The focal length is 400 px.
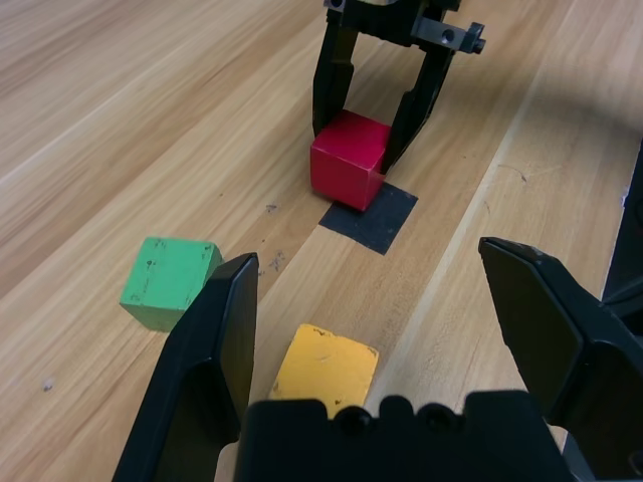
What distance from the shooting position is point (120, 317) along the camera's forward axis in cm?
23.0

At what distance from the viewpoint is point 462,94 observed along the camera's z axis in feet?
1.113

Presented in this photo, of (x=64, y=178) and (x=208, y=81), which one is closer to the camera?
(x=64, y=178)

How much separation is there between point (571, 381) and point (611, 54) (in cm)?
42.0

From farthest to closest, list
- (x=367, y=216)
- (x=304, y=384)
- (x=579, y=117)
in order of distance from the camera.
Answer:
(x=579, y=117) → (x=367, y=216) → (x=304, y=384)

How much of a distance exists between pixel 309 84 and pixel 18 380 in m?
0.298

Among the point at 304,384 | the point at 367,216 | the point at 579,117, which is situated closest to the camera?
the point at 304,384

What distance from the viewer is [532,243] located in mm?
255

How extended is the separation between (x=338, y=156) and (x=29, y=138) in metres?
0.259

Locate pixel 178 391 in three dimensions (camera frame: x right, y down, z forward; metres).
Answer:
(-0.025, 0.026, 0.070)

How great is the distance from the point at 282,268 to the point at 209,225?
62 millimetres

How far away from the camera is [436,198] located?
27.6cm

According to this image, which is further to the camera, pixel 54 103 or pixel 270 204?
pixel 54 103

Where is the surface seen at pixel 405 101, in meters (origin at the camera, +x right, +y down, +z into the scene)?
(0.048, -0.081, 0.225)

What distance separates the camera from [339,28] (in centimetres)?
21.9

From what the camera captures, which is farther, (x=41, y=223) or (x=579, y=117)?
(x=579, y=117)

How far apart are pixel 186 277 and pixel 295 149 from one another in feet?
0.483

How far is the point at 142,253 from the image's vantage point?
0.209 m

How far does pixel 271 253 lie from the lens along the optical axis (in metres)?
0.253

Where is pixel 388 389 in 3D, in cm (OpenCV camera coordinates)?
(3.5, 7.5, 20.5)

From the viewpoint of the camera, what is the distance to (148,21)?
16.02 inches

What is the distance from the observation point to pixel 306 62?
0.369 metres

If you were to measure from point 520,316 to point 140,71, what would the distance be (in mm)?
385
